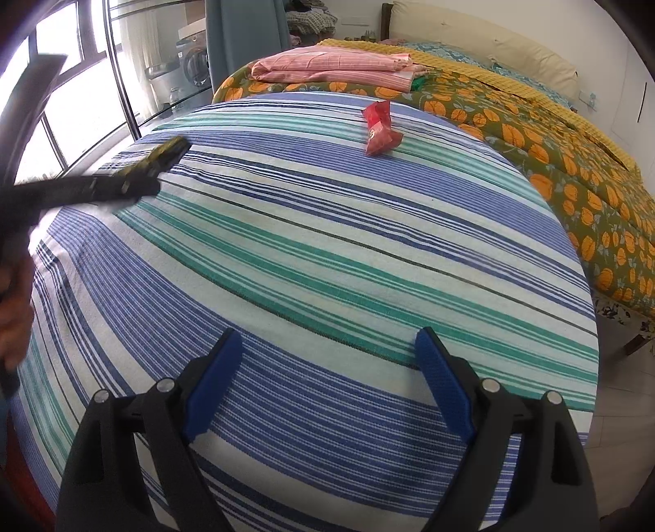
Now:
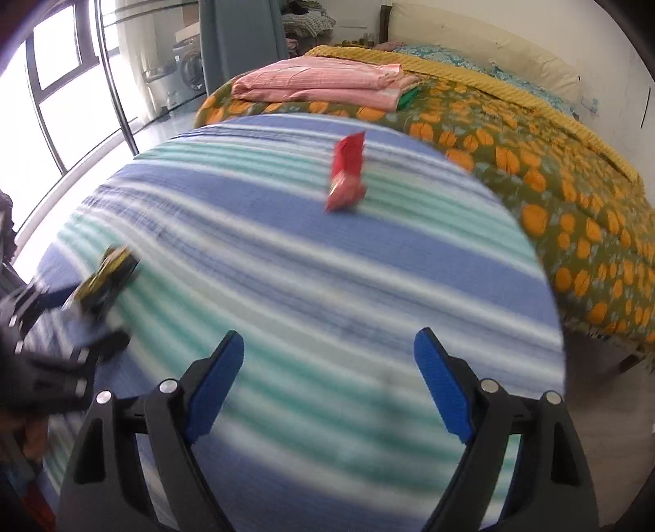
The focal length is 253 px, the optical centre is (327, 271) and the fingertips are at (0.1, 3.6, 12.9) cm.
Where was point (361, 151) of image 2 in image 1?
[389, 114]
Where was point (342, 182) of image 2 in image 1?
[379, 131]
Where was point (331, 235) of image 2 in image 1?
[374, 171]
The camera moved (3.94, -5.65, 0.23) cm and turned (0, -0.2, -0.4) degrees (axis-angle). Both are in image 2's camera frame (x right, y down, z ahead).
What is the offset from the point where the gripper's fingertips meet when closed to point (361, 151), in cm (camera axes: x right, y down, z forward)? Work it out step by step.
Match in image 1: (389, 114)
Lens distortion: too large to triangulate
Depth ≈ 25.0 cm
Right of the camera ≈ 3.7 cm
Down from the camera ≈ -13.0 cm
From the fingertips = (right, down, depth) - fingertips = (3.7, -13.0, 25.0) - (0.1, 3.6, 12.9) = (3.6, -16.6, 12.1) cm
Is that point where the fingertips would close? no
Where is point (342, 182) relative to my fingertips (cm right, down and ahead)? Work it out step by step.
Match in image 1: (379, 131)
Lens distortion: too large to triangulate
Depth ≈ 20.3 cm
Right of the camera ≈ 1.3 cm
Down from the camera ≈ -7.5 cm
From the fingertips = (right, down, depth) - fingertips = (1.3, -7.5, 20.3) - (0.1, 3.6, 12.9) = (1.2, -11.1, 7.4) cm
Is that point where the fingertips would close? no
